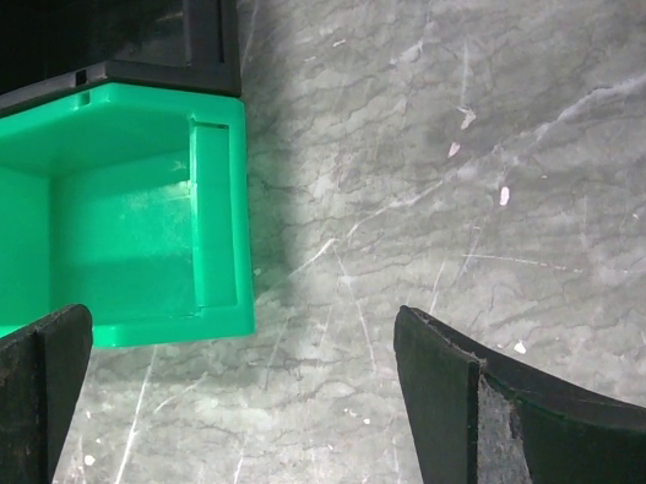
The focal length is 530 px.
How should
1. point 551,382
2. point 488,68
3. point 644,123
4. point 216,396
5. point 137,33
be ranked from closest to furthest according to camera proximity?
point 551,382 < point 644,123 < point 488,68 < point 216,396 < point 137,33

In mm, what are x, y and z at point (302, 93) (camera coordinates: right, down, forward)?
(-12, -80, 289)

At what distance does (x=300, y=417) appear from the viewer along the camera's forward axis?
276 millimetres

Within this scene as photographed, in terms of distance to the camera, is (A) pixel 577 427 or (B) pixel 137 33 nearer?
(A) pixel 577 427

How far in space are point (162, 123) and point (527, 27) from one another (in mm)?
176

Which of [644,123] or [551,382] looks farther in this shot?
[644,123]

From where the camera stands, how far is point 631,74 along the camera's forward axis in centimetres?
23.6

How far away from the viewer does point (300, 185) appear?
0.285 m

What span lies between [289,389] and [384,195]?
0.366ft

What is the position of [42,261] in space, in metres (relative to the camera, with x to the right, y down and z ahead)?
(-0.189, 0.013, 0.338)

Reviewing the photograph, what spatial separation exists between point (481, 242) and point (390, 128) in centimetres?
7.1

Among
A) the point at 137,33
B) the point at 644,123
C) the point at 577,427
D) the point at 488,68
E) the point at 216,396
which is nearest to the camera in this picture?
the point at 577,427

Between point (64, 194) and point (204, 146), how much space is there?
14.5 cm

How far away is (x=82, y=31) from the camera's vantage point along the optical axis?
34.8 centimetres

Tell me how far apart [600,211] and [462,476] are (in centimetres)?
17.0

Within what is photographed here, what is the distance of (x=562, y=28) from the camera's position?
0.246 meters

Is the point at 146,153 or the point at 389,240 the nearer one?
the point at 389,240

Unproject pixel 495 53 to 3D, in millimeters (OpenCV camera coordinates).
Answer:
(78, -86, 255)

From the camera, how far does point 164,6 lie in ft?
1.071

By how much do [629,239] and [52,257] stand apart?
0.329 meters

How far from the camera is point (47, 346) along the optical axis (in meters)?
0.113

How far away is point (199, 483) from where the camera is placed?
0.967 feet

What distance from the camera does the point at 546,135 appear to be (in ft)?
0.805
